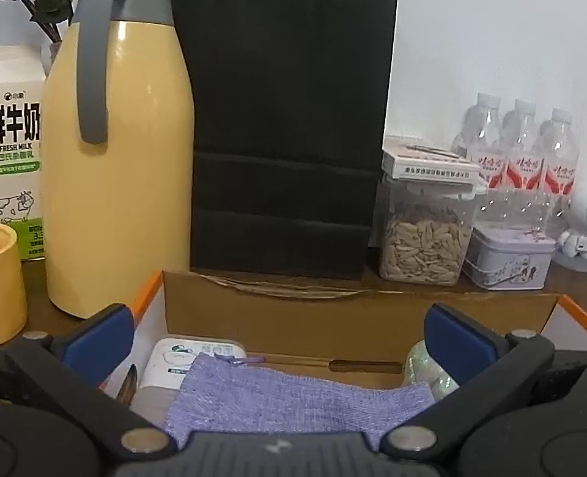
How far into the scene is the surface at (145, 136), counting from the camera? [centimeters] ~32.7 centimeters
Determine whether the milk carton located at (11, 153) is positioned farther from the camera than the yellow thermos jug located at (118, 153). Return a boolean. true
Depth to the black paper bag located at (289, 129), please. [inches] ~18.3 inches
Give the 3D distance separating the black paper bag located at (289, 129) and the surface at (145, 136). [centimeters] ~17.8 centimeters
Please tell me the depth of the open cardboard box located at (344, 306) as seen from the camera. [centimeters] ~33.2 centimeters
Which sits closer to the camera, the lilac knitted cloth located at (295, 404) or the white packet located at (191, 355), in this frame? the lilac knitted cloth
